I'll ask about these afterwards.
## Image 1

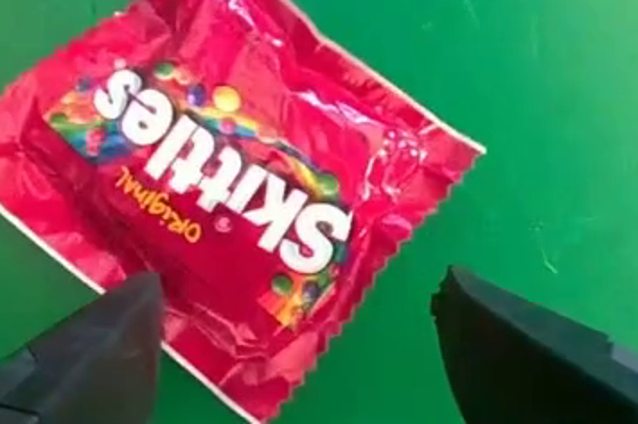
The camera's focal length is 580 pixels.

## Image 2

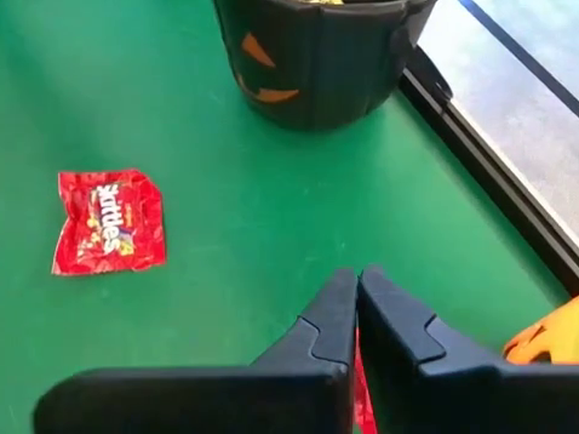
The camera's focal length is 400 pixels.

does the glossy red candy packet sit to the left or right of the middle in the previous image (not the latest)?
left
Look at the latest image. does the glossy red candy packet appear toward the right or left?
left
